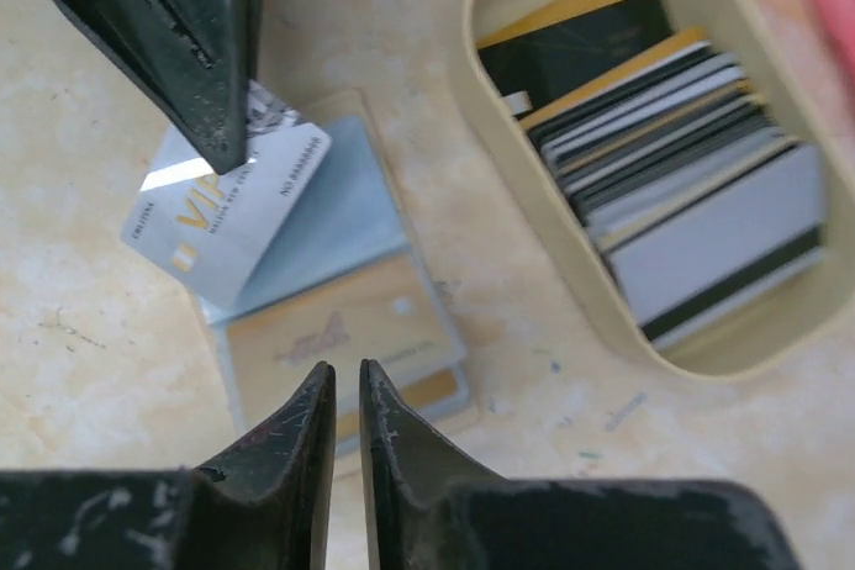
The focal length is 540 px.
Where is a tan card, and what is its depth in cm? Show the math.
Pixel: (367, 315)
Endpoints: (235, 390), (438, 306)
Span in pixels = √((438 − 235)² + (390 − 306)²) = 220 px
Real span ≈ 9.3 cm
Distance = focal length × real span / span in pixels = 540 × 9.3 / 220 = 22.8 cm
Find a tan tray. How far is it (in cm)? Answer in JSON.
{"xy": [737, 348], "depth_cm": 21.7}
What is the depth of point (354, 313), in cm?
22.6
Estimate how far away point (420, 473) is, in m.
0.07
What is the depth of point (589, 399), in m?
0.24
